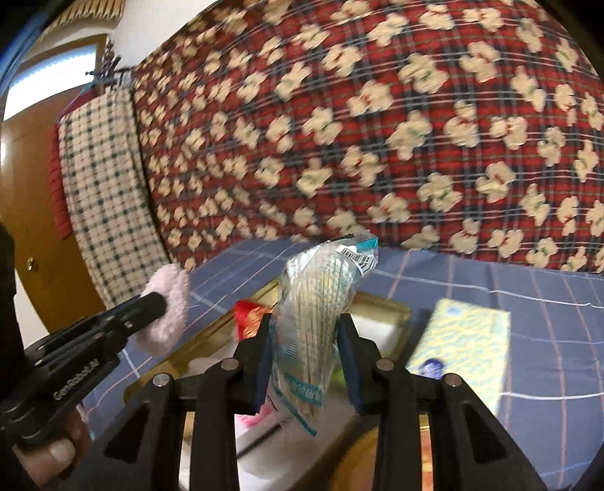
From where this photo was taken, how far away is pixel (204, 87), in inches? Roughly is fine. Just the number.
Answer: 17
How much depth separates pixel (316, 196) from pixel (108, 306), in inches? Roughly is fine. Just the number.
Answer: 11
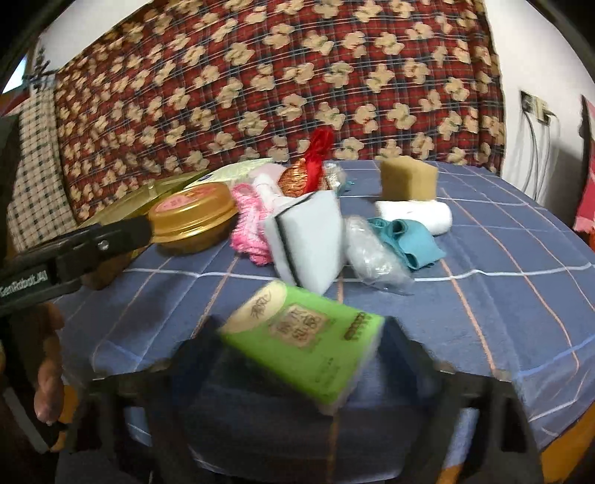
From where this photo was taken, how far away is pixel (408, 269), in inches? Roughly is fine. Just the number.
Answer: 6
How much depth separates pixel (327, 383) from pixel (356, 160), in inches? Roughly is fine. Just the number.
Answer: 18
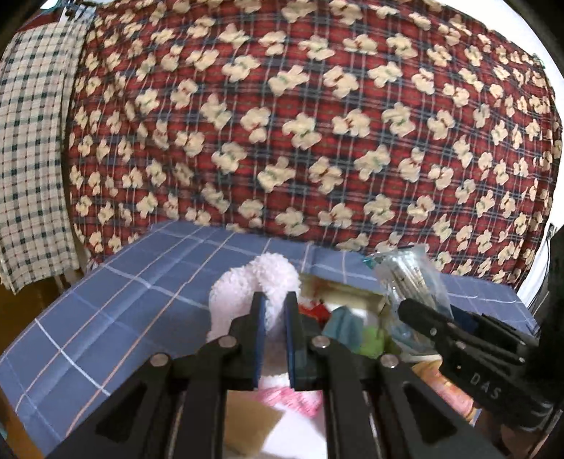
From where this photo was taken, how far away is pixel (363, 61), in inches? Roughly is fine. Just the number.
Answer: 14
How much depth separates pixel (108, 363) from pixel (234, 121), in inches? Roughly is fine. Just the number.
Answer: 10
